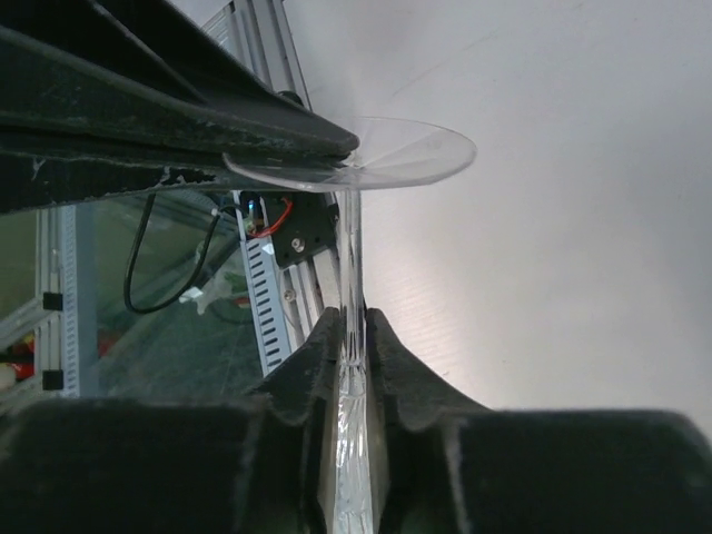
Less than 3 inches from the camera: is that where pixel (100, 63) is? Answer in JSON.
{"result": false}
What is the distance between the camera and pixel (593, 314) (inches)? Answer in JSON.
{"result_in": 12.2}
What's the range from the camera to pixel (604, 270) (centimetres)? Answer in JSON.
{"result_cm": 31.1}
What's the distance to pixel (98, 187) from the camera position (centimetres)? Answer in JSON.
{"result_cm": 9.5}
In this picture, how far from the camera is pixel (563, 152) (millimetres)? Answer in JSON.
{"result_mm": 341}
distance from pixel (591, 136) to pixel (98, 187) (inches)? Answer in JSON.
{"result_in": 13.6}
